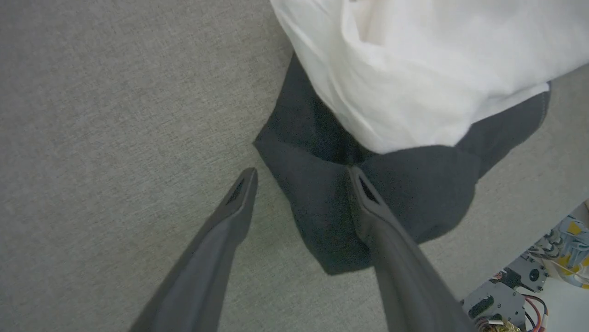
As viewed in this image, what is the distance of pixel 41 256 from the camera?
0.433ft

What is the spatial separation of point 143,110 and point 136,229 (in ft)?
0.240

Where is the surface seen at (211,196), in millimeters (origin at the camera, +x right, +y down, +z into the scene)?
(-51, 24, 142)

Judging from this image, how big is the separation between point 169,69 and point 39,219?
122mm

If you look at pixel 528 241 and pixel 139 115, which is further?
pixel 528 241

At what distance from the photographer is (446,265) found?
168 mm

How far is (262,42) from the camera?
0.475 ft

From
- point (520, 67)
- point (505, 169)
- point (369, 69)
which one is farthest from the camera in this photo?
point (505, 169)

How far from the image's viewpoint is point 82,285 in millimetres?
135

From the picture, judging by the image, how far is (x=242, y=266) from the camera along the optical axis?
14.7cm

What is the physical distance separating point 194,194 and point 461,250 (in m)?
0.198

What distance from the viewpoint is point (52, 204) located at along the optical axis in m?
0.132

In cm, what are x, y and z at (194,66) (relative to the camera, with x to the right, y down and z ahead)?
(-6.1, -5.7, 14.1)

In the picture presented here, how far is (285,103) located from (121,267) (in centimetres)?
14.3

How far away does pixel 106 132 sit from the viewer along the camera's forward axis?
13.5 centimetres

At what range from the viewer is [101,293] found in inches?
5.38

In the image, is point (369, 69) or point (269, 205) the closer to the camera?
point (369, 69)

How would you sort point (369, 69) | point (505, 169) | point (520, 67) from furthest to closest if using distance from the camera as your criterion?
point (505, 169) → point (520, 67) → point (369, 69)

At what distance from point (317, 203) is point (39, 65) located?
189mm

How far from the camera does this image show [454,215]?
10.8 cm

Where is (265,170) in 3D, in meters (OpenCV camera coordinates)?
(-0.017, 0.008, 0.145)

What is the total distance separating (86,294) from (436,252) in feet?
0.785

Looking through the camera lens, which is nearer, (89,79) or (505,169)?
(89,79)
